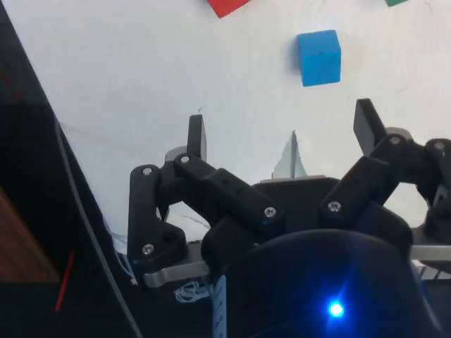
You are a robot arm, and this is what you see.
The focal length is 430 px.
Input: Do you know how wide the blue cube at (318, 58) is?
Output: 0.051m
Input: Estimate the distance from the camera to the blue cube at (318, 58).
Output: 0.542m
